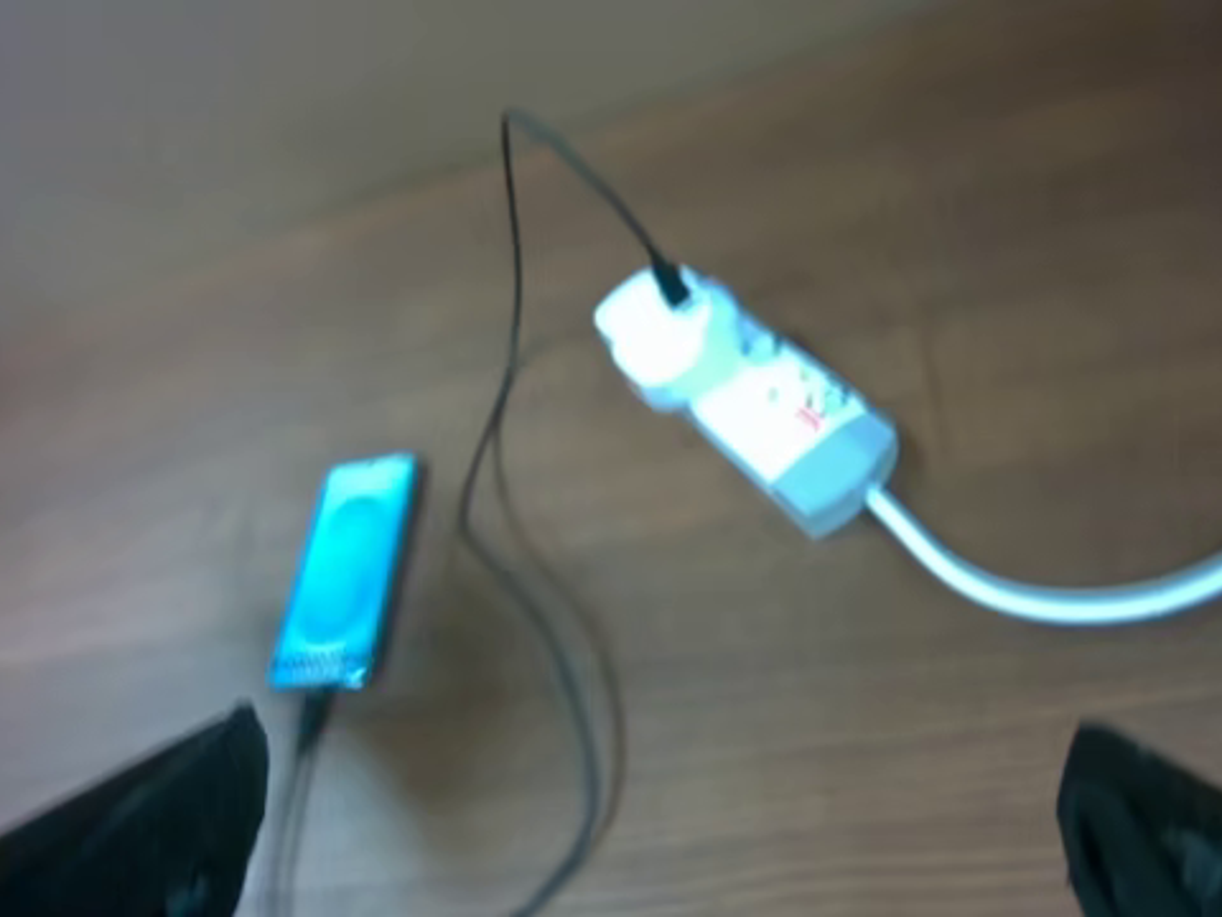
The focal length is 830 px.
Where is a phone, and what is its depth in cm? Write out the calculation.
Pixel: (329, 640)
Opposite edges: (317, 687), (383, 457)
Apparent size = √((383 − 317)² + (687 − 457)²) = 239 px
Actual size ≈ 14.6 cm
Depth = focal length × actual size / apparent size = 830 × 14.6 / 239 = 50.7 cm
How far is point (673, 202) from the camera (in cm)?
59.0
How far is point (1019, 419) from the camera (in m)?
0.412
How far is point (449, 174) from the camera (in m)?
0.706
